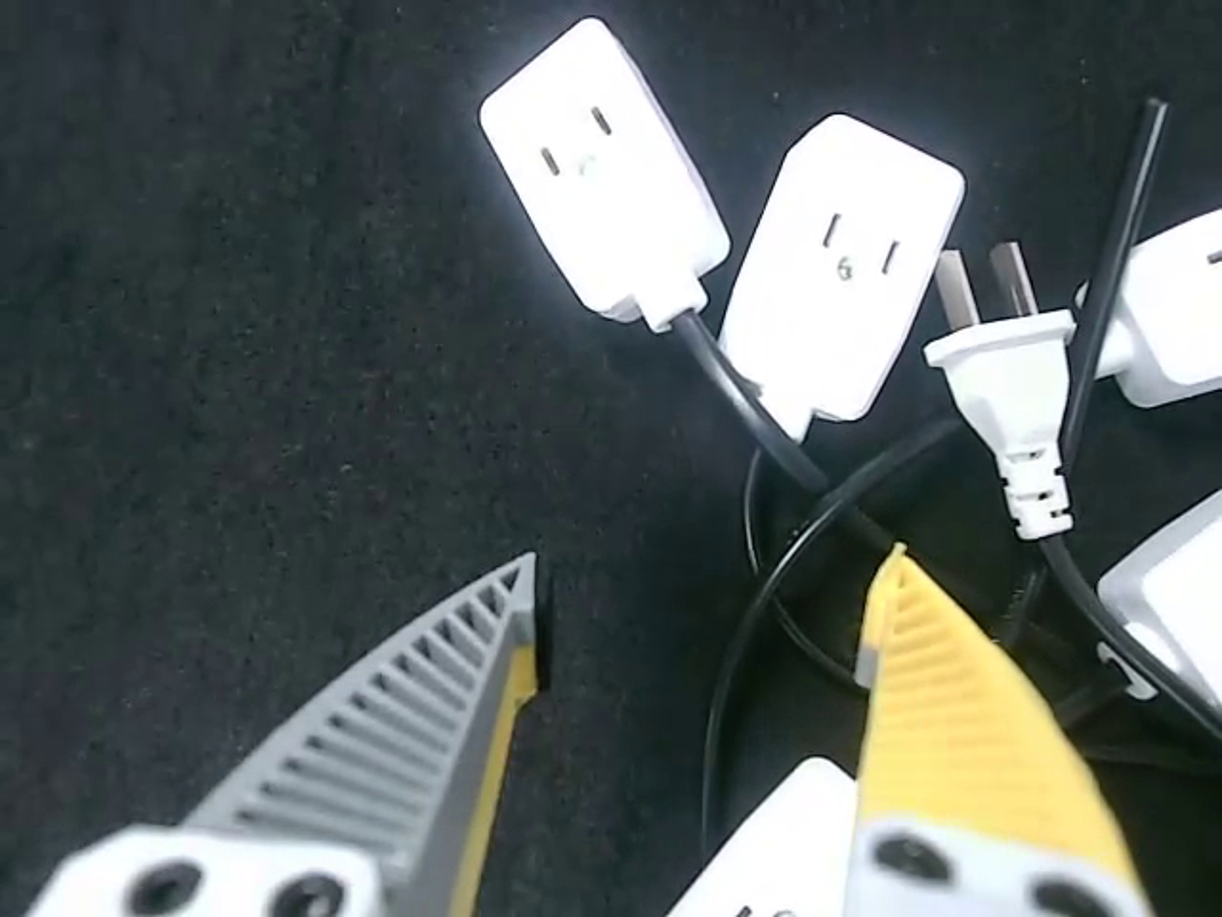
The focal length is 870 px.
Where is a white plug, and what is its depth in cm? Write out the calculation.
Pixel: (1165, 335)
Edge pixels: (1160, 234), (1160, 404)
Span in pixels = 404 - 234 = 170 px
Actual span ≈ 3.0 cm
Distance = focal length * actual span / span in pixels = 870 * 3.0 / 170 = 15.4 cm
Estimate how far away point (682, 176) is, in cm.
15.8
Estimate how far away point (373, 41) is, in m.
0.184
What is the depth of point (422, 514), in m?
0.167
